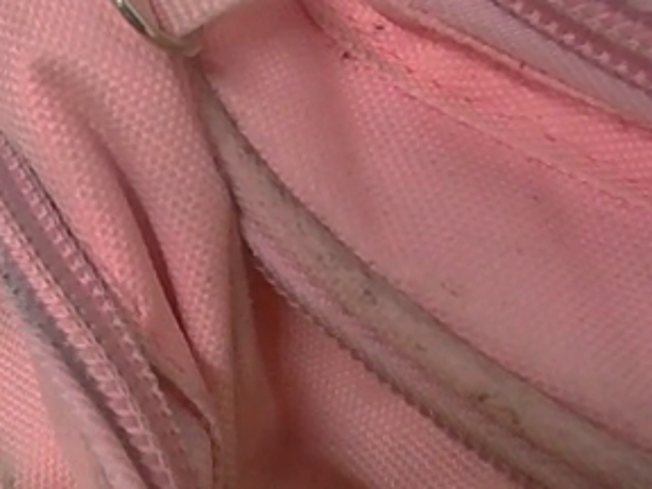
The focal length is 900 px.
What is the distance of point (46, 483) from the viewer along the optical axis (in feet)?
0.282

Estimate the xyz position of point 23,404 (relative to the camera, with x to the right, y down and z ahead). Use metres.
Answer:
(-0.031, 0.016, 0.088)

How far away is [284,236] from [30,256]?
27 millimetres

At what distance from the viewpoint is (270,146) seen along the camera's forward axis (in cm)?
8.8

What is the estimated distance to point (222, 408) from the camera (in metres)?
0.079

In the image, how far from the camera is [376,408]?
9.6cm

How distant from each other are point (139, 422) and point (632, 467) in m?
0.050

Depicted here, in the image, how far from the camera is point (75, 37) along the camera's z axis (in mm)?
76

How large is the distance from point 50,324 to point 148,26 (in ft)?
0.090

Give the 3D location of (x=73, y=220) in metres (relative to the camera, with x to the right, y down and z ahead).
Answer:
(-0.021, -0.002, 0.074)

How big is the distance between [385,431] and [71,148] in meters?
0.045

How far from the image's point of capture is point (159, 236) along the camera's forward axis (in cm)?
7.8

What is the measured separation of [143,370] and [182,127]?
0.022 metres

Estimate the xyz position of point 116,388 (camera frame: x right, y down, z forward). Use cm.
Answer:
(-1.7, 1.1, 6.9)

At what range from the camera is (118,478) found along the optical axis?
2.66 inches

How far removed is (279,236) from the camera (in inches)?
3.52

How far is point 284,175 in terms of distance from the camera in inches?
3.49
